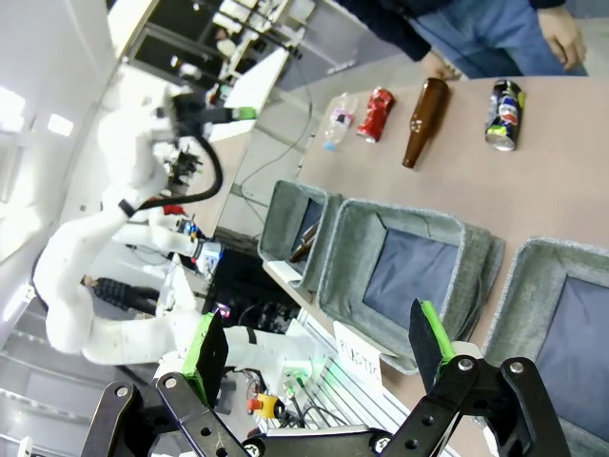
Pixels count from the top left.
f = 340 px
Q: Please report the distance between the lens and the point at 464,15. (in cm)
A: 54.0
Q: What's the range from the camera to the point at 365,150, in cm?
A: 83.0
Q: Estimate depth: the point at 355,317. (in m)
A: 0.657
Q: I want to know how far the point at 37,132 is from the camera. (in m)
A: 3.030
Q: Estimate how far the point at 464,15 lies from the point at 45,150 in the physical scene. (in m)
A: 4.571
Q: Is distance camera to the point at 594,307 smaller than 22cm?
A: No.
